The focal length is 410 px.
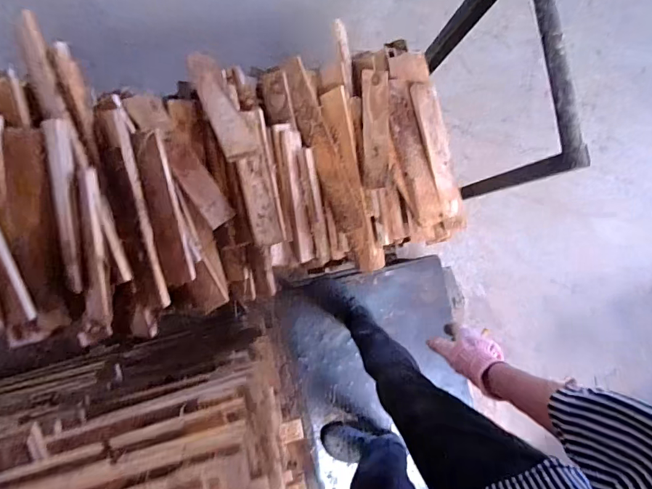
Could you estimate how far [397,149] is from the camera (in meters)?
1.05

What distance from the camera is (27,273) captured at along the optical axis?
775 millimetres

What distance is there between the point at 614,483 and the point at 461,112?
6.824 ft

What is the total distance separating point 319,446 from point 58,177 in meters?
0.93

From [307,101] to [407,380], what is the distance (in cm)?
74.7

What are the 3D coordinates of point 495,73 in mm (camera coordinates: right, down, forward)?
(851, -848, 2042)

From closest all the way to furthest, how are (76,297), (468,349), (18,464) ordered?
1. (468,349)
2. (18,464)
3. (76,297)

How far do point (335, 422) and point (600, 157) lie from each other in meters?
2.18

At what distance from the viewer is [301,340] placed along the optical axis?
1119mm

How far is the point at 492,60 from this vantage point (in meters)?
2.04

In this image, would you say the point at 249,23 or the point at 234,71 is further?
the point at 249,23

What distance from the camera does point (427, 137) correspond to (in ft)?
3.51

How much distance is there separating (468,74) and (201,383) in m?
1.98

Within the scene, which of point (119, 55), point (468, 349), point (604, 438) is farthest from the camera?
point (119, 55)

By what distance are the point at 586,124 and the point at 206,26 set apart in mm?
2085

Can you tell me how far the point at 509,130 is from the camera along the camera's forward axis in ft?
6.67

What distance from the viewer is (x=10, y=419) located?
907 mm

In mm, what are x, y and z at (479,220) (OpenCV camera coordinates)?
(832, -123, 2170)

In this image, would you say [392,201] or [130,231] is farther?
[392,201]

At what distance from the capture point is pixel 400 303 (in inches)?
45.44

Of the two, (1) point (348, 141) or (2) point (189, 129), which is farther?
(1) point (348, 141)

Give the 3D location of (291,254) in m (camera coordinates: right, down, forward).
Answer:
(-0.088, 0.029, 1.063)

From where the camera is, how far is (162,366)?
1.22 m
